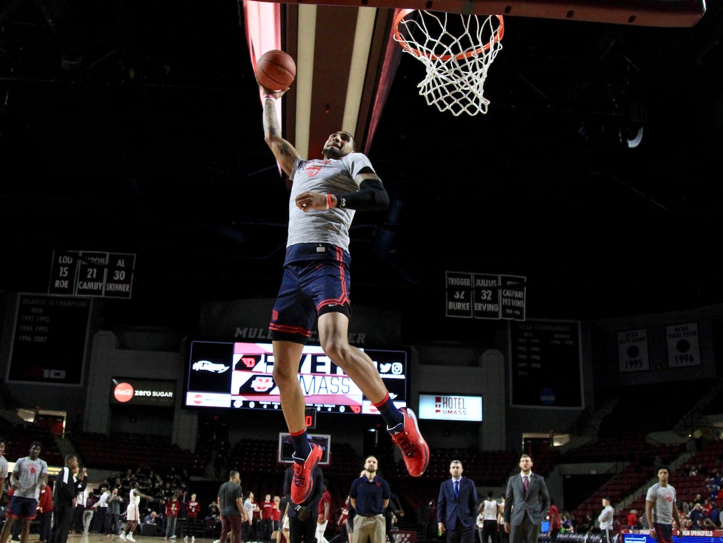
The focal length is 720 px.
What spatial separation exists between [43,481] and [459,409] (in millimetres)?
19237

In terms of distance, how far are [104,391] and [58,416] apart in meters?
2.60

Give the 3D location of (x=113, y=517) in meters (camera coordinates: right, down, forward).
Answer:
(-6.08, 6.01, 17.68)

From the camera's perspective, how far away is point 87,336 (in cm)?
2581

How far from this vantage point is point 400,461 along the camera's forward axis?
26.2 meters

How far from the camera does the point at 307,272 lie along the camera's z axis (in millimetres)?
3845

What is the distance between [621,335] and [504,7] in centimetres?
2695

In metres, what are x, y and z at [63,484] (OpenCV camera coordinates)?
(-3.96, 2.82, 9.59)

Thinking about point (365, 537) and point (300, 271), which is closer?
point (300, 271)

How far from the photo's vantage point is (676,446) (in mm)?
23910

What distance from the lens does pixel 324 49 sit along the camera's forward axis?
6.07 meters

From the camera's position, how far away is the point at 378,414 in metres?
24.2

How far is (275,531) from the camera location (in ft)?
57.6

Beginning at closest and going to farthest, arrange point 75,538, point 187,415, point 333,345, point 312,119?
point 333,345 → point 312,119 → point 75,538 → point 187,415

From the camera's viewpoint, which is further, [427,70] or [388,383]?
[388,383]

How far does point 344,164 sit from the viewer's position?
4.04 m

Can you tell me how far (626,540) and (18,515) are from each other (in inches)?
389

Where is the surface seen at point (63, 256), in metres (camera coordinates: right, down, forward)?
(-6.86, -0.36, 16.61)

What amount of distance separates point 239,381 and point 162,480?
12.5 feet

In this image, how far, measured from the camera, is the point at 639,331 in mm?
27864

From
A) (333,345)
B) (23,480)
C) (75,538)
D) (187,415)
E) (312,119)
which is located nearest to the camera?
(333,345)

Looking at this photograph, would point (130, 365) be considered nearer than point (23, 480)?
No

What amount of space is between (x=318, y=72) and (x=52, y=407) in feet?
75.9
